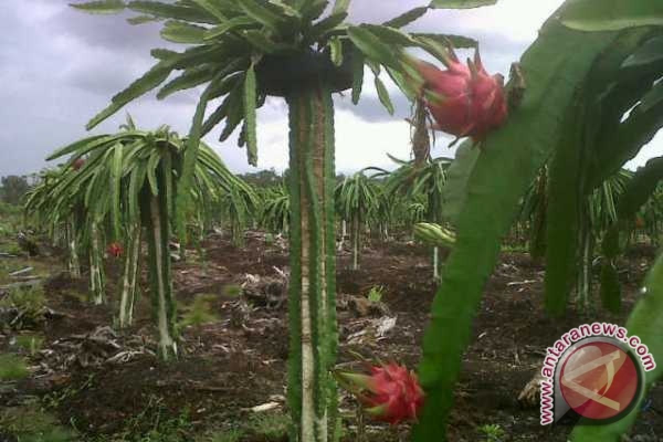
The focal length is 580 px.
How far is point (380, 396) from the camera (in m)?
0.82
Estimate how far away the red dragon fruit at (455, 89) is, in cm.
67.9
